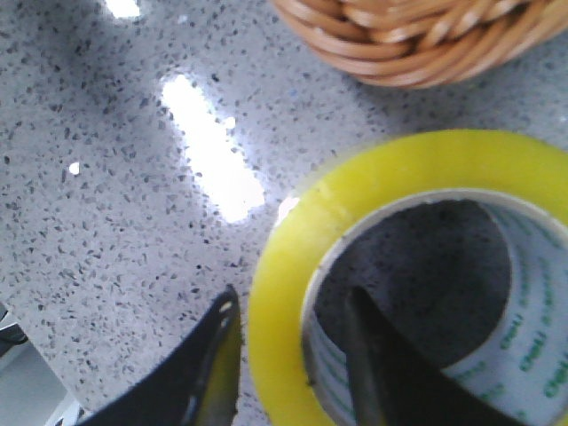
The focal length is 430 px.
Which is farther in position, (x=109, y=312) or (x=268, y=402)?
(x=109, y=312)

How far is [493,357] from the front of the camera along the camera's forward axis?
6.08 inches

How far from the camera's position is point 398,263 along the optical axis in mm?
162

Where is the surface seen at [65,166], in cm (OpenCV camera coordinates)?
(-8.3, -1.4, 16.3)

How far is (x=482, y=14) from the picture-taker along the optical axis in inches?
3.27

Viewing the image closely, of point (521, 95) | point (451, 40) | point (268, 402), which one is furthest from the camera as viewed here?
point (521, 95)

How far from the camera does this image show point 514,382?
139 millimetres

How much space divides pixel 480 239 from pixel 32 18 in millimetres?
180

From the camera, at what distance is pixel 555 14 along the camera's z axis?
83 millimetres

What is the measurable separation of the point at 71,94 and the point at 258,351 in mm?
117

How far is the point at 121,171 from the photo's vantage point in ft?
0.53

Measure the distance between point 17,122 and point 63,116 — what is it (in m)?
0.02

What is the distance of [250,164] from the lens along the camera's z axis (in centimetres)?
15.9

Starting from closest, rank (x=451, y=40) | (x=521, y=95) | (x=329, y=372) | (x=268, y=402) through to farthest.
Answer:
(x=451, y=40), (x=268, y=402), (x=329, y=372), (x=521, y=95)

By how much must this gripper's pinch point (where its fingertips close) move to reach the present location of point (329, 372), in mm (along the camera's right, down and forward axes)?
(12, 19, 14)

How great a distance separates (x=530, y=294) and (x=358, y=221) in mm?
85

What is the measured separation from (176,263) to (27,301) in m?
0.06

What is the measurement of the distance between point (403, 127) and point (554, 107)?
0.169 ft

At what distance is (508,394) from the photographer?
13.8 centimetres

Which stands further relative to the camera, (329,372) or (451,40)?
(329,372)

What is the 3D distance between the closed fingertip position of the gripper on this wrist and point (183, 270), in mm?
64

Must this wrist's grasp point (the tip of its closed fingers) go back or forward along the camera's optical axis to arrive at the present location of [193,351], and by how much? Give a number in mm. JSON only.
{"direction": "back", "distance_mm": 33}

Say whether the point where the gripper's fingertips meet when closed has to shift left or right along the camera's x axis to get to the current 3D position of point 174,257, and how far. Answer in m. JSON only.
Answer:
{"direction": "left", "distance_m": 0.044}

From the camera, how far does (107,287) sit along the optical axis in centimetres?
16.9

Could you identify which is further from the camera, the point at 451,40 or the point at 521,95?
the point at 521,95

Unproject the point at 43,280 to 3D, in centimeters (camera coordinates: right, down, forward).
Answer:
(-9.5, 3.0, 17.0)

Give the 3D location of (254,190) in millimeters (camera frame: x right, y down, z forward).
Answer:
(-12, -5, 161)
